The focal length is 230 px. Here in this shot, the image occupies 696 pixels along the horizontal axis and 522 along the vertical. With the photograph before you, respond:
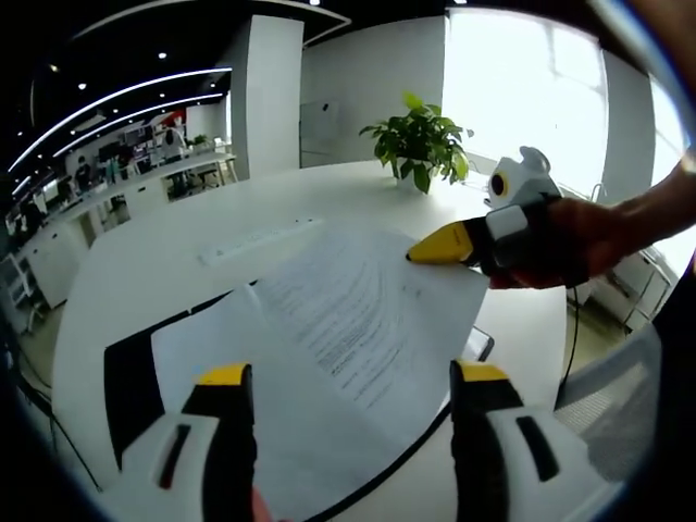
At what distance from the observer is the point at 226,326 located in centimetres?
25.6

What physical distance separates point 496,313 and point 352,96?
3111mm

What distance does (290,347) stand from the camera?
0.784 ft

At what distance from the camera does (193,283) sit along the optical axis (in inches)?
12.95

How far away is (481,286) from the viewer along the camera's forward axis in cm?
14.6

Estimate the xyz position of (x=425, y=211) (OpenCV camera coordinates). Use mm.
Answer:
(223, -147, 648)

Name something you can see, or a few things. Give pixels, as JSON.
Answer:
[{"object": "sheet", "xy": [348, 315]}]

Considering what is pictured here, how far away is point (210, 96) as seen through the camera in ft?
14.127

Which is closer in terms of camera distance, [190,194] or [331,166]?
[331,166]

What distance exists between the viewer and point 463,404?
66 mm

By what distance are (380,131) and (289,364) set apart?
0.826 m

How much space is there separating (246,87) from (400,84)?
1.759 meters

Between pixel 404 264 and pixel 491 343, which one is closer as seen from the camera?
pixel 404 264

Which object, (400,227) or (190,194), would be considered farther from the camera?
(190,194)

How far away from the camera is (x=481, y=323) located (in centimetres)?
28.7

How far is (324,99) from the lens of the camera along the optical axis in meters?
2.718

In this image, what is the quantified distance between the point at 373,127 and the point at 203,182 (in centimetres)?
387.8

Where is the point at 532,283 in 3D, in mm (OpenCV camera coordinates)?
(159, 20, 154)
